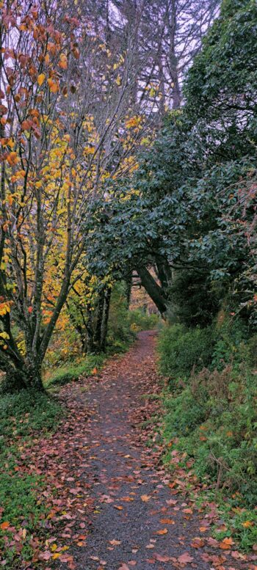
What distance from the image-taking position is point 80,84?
828 centimetres

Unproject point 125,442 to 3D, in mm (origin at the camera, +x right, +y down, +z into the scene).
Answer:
(-44, 2688, 6441)

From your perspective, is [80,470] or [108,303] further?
[108,303]

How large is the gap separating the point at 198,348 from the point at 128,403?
205 cm

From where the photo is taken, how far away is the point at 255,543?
3.53 meters

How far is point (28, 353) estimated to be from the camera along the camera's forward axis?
26.1ft

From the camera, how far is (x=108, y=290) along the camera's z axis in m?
13.4

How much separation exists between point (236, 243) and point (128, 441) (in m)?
3.89

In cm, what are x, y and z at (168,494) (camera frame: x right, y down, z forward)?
(50, 262, 475)

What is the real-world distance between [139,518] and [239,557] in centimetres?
120

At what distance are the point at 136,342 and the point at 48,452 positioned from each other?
42.7 ft

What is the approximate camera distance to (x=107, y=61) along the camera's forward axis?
28.5ft

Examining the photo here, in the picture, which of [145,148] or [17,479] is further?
[145,148]

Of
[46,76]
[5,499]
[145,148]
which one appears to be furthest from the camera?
[145,148]

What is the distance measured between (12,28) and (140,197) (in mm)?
3880

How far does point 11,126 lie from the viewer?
4.72m

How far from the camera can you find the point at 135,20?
915 centimetres

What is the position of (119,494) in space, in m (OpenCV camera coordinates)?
(-0.12, 2.64, 4.77)

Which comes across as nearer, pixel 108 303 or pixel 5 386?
pixel 5 386

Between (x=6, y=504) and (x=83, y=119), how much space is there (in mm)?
6936

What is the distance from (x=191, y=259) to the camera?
7355 mm

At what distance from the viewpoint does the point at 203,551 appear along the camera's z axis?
3598 mm

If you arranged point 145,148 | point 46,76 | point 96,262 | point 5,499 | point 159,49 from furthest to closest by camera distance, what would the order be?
point 159,49, point 145,148, point 96,262, point 46,76, point 5,499
